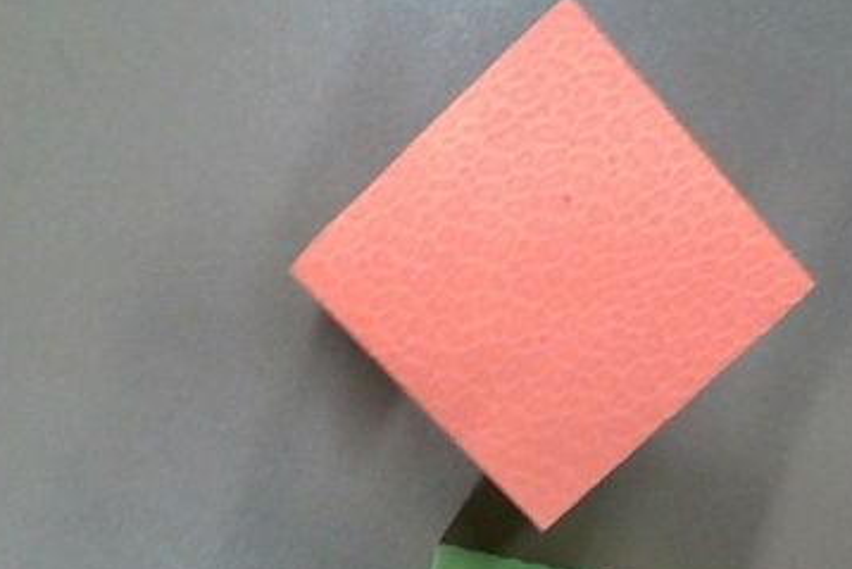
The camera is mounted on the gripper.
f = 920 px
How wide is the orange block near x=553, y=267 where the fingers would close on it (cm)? Approx. 5.7 cm.
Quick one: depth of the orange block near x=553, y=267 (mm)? Approx. 140 mm.
